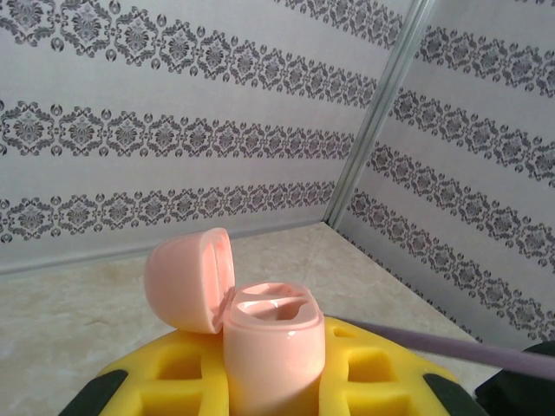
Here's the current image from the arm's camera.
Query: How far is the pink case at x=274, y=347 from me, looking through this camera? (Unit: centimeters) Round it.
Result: Looks like 6 cm.
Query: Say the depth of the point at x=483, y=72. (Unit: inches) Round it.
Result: 26 in.
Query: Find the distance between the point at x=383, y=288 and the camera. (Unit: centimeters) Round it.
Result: 72 cm from the camera.
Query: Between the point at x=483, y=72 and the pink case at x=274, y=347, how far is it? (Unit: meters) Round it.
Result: Estimated: 0.79 m.
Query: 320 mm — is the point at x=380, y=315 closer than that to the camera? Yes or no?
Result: no
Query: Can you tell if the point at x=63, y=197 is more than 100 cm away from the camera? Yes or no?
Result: no
